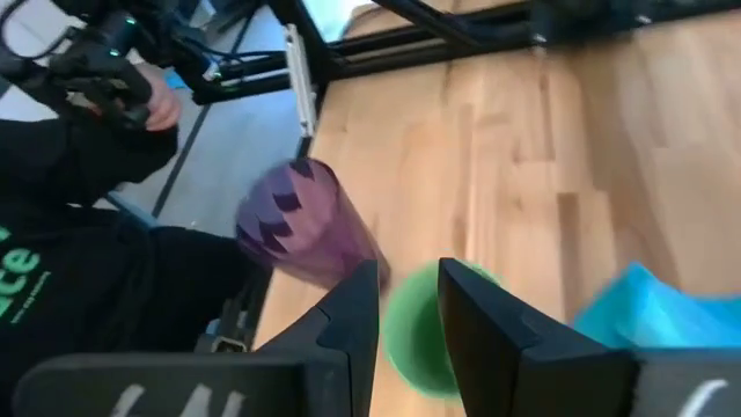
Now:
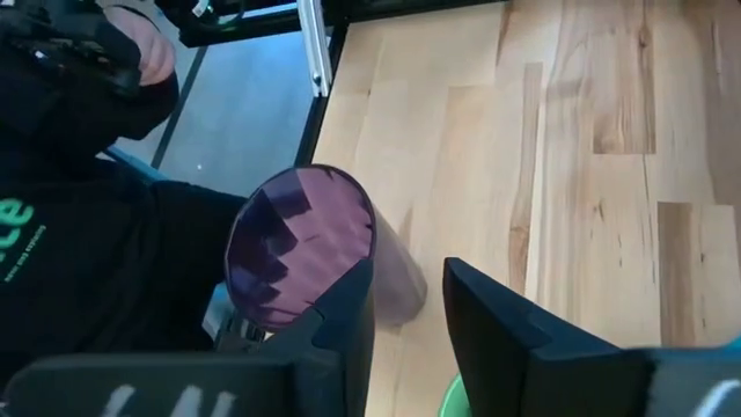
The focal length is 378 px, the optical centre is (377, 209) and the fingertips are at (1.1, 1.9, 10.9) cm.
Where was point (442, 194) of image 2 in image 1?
[402, 200]
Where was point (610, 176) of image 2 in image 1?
[524, 178]
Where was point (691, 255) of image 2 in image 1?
[580, 228]
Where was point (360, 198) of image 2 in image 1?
[336, 190]
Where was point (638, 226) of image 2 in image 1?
[543, 212]
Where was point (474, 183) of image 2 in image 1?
[425, 191]
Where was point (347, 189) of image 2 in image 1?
[327, 182]
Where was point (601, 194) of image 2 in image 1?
[518, 191]
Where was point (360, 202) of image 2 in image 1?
[336, 193]
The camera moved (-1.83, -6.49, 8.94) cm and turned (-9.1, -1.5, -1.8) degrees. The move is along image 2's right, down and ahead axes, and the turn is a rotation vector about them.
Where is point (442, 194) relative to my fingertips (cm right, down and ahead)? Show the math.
Match in image 1: (402, 200)
Lens distortion: small
Without the rotation = (402, 200) rotated by (9.1, 1.5, 1.8) degrees = (414, 140)
Parallax in y = 140 - 194 = -54 px
Pixels from centre = 140 - 209 = -69 px
Depth = (focal length × move down - pixels from centre × move ahead) / parallax = (378 × (-6.49) - (-69) × 8.94) / (-54) = (-2453.22 - (-616.86)) / (-54) = -1836.36 / (-54) = 34.0 cm
Right of the camera = (x - centre x) × depth / focal length = (442 - 377) × 34.0 / 378 = 5.8 cm
Down from the camera = (y - centre y) × depth / focal length = (194 - 209) × 34.0 / 378 = -1.3 cm
From the fingertips = (right, down, depth) - fingertips = (5.8, -1.3, 34.0) - (1.1, 1.9, 10.9) = (4.7, -3.2, 23.1) cm
Is that point where the fingertips would close? no
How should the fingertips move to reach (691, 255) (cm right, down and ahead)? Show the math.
Match in image 1: (580, 228)
Lens distortion: small
Without the rotation = (580, 228) rotated by (9.1, 1.5, 1.8) degrees = (594, 174)
Parallax in x = 594 - 691 = -97 px
Pixels from centre = 594 - 377 = 217 px
Depth = (focal length × move right - pixels from centre × move ahead) / parallax = (378 × (-1.83) - 217 × 8.94) / (-97) = (-691.74 - 1939.98) / (-97) = -2631.72 / (-97) = 27.1 cm
Right of the camera ≈ 22.9 cm
Down from the camera ≈ 3.4 cm
From the fingertips = (right, down, depth) - fingertips = (22.9, 3.4, 27.1) - (1.1, 1.9, 10.9) = (21.8, 1.5, 16.2) cm
Is that point where the fingertips would close? no
